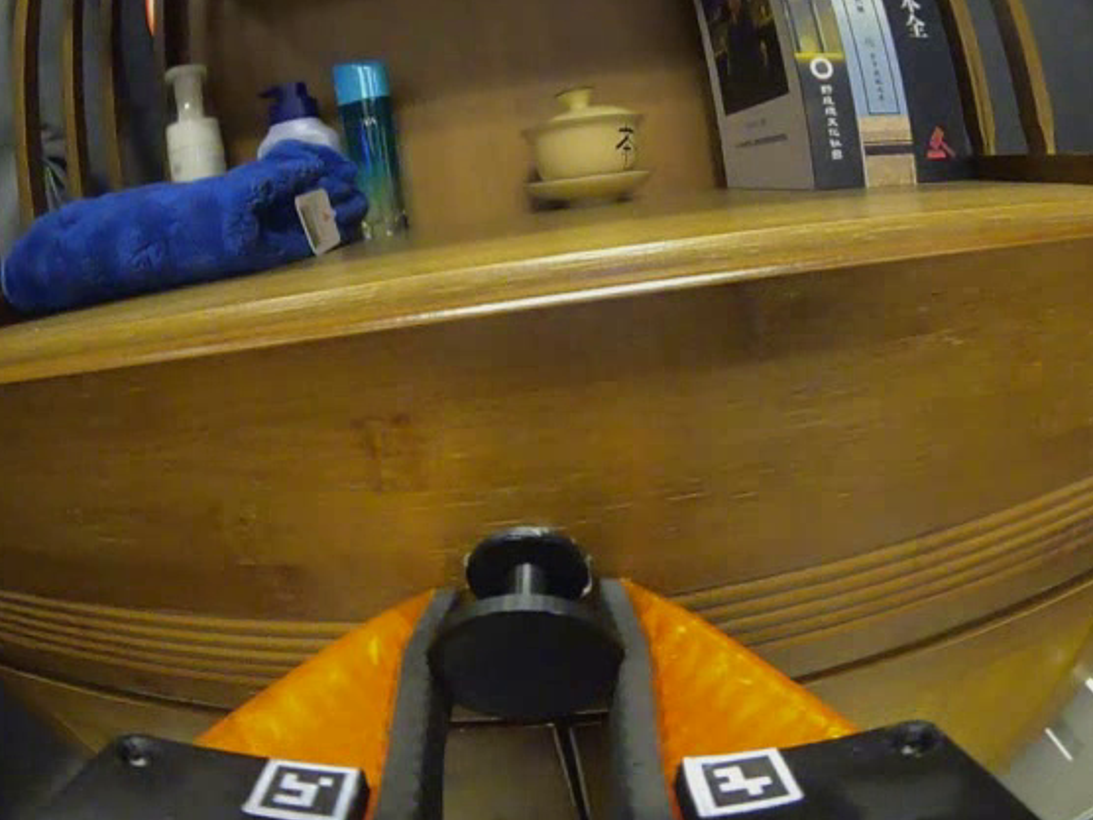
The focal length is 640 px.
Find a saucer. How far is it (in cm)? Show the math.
Location: (590, 187)
Endpoints: (532, 195), (643, 182)
Apparent size = √((643 - 532)² + (195 - 182)²) = 112 px
Physical size ≈ 7.8 cm
Distance from the camera = focal length × physical size / apparent size = 640 × 7.8 / 112 = 44.6 cm
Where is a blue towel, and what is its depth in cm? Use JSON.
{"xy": [154, 236], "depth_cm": 26.7}
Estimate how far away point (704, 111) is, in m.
0.50
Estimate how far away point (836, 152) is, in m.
0.30
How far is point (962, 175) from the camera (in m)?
0.30
